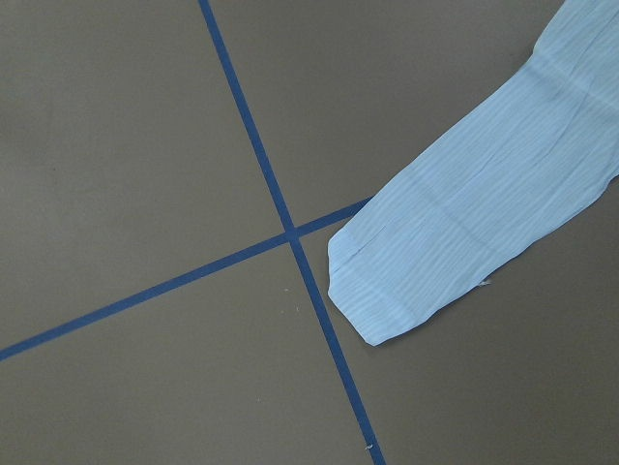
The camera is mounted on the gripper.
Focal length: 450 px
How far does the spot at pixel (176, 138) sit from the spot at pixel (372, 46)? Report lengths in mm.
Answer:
Roughly 218 millimeters.
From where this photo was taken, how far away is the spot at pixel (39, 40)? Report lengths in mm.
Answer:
Around 491 millimeters.
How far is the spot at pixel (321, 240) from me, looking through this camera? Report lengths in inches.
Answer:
Maybe 16.9 inches.
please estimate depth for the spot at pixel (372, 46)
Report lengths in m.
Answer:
Estimated at 0.446 meters.
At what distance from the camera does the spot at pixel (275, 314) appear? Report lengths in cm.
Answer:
The depth is 42.7 centimeters.
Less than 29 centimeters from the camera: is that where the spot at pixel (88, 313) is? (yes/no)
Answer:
no
